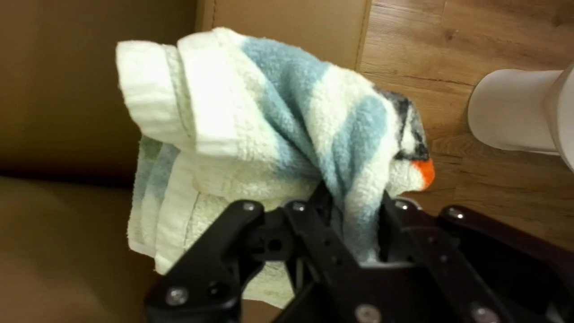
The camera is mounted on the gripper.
Q1. Distance of the wood floor at x=404, y=41 from the lens? [mm] Leave out the unit.
A1. 911

Q2. Distance of the small towel at x=269, y=112 from the lens? [mm] Leave out the unit.
A2. 153

Q3. Distance of the surface at x=28, y=99 from the lens? [mm] Leave out the unit.
A3. 392

